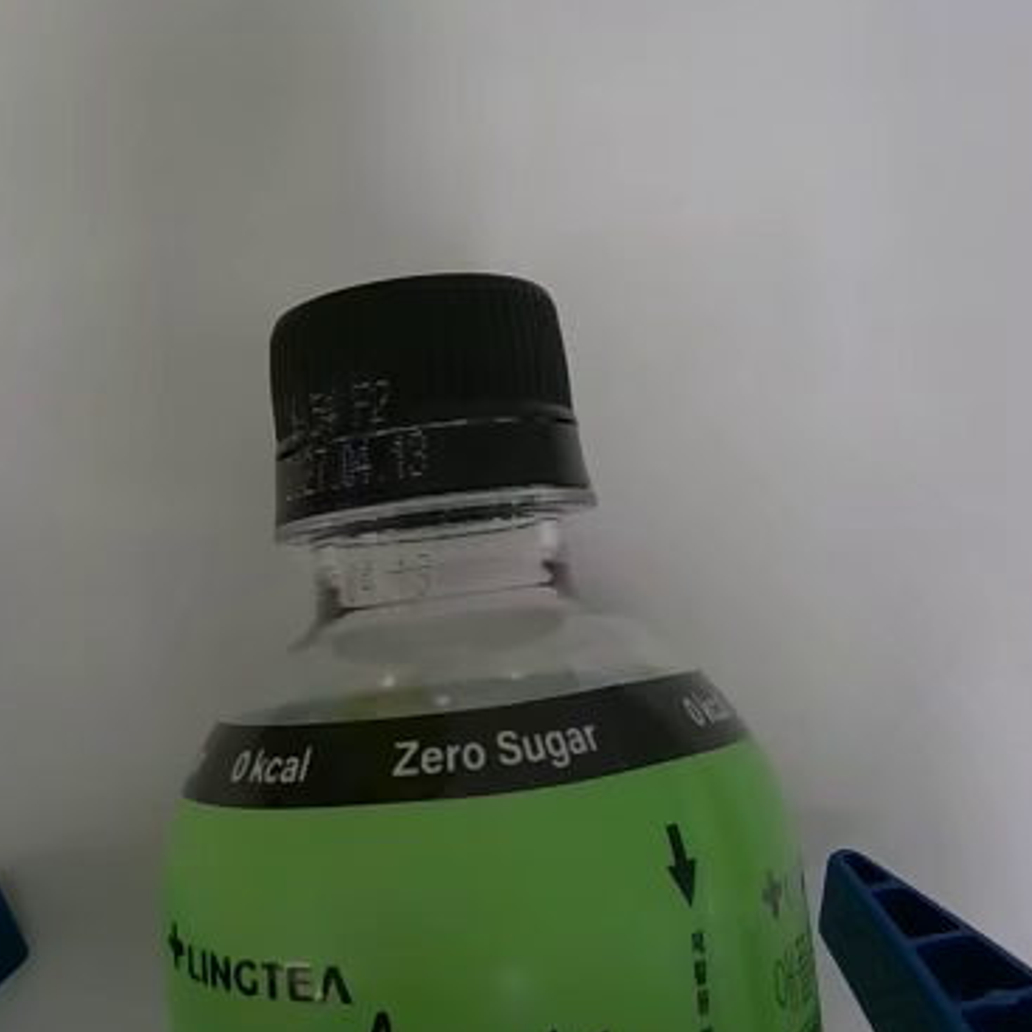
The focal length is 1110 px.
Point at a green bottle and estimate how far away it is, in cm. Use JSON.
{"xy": [490, 996], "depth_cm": 8.2}
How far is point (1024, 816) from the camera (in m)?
0.15
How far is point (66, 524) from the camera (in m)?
0.14
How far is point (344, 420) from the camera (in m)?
0.10
